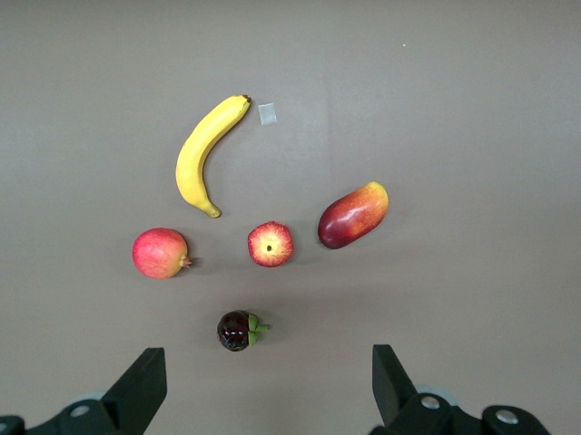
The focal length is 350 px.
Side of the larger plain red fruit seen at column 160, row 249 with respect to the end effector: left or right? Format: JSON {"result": "left"}
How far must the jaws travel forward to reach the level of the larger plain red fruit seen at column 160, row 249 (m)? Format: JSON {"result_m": 0.342}
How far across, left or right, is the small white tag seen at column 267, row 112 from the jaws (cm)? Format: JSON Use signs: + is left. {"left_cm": 3.0}
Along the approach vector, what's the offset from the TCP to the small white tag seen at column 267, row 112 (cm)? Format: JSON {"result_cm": 39.3}
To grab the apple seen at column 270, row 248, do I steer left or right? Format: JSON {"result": "left"}
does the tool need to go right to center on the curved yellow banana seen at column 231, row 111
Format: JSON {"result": false}
